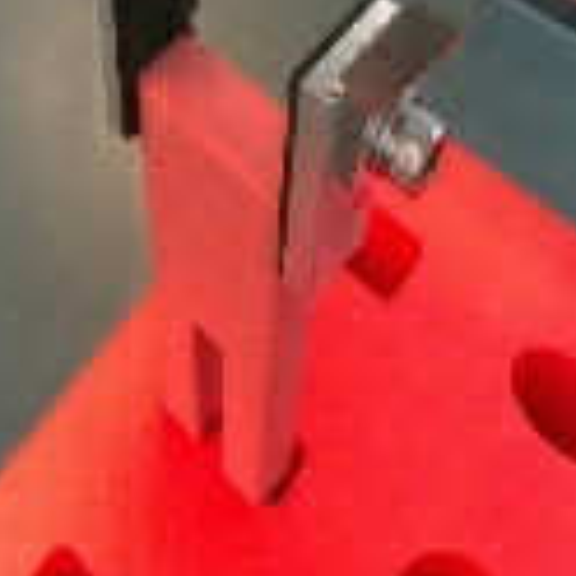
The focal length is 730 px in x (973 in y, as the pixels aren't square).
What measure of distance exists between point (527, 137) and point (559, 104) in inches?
0.92

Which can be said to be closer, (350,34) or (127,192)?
(350,34)

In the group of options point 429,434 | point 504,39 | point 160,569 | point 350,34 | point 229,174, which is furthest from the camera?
point 504,39

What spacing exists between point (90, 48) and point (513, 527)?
0.857 ft

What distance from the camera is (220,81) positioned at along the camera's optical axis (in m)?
0.143

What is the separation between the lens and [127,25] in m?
0.137

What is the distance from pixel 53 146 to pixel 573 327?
0.227 metres

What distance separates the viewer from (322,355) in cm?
23.5

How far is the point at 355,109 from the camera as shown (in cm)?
10.8

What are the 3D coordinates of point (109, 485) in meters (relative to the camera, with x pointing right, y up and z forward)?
(-0.054, -0.044, 0.211)

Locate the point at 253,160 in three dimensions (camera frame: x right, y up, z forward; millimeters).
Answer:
(-7, 17, 134)

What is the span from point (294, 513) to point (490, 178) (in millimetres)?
120

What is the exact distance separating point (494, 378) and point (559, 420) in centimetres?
3.5

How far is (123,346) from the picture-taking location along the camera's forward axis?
0.757 ft

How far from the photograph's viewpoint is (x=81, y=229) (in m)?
0.312

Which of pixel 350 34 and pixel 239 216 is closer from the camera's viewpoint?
pixel 350 34

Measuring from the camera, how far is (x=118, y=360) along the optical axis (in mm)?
228

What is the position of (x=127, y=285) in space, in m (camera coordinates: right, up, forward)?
(-0.068, 0.001, 0.301)

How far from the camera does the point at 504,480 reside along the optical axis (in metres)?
0.222

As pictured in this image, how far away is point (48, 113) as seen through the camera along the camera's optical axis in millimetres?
340

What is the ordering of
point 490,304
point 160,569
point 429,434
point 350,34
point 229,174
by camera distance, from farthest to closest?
point 490,304 → point 429,434 → point 160,569 → point 229,174 → point 350,34

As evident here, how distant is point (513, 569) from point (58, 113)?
0.249 metres

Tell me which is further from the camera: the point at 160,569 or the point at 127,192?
the point at 127,192
